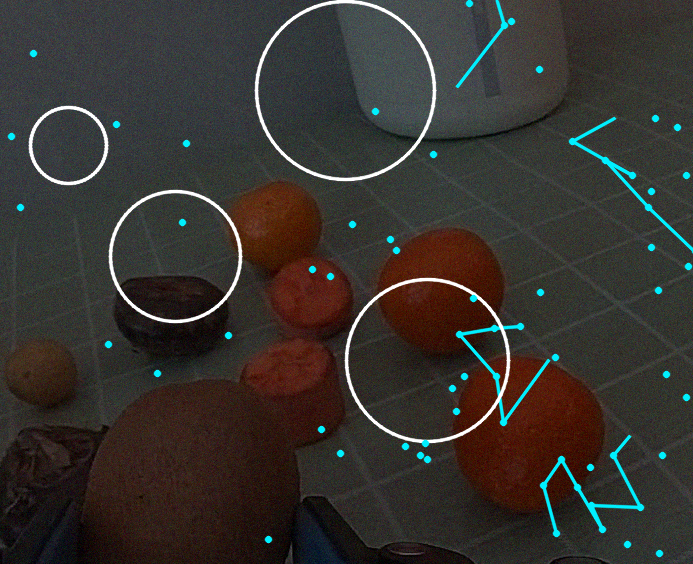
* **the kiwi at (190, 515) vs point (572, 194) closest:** The kiwi at (190, 515).
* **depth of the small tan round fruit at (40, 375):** 10.9in.
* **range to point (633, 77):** 18.6in.
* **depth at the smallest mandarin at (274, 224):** 13.0in.
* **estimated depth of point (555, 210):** 13.7in.
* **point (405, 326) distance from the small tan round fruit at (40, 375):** 5.4in.
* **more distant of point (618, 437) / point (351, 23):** Point (351, 23).
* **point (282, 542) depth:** 5.5in.
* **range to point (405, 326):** 10.3in.
